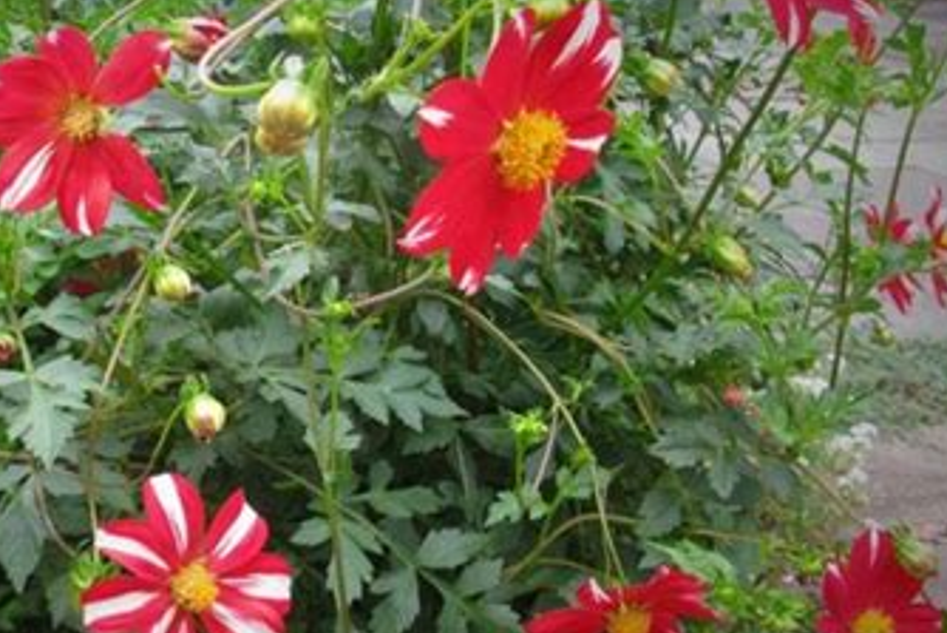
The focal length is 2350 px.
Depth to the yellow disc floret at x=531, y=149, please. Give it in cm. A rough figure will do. 66cm
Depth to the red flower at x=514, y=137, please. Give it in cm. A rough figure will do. 66cm
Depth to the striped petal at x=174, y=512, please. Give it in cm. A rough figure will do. 69cm
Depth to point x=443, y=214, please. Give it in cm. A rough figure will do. 66cm
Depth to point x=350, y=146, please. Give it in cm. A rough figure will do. 77cm
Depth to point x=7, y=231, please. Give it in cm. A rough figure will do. 76cm
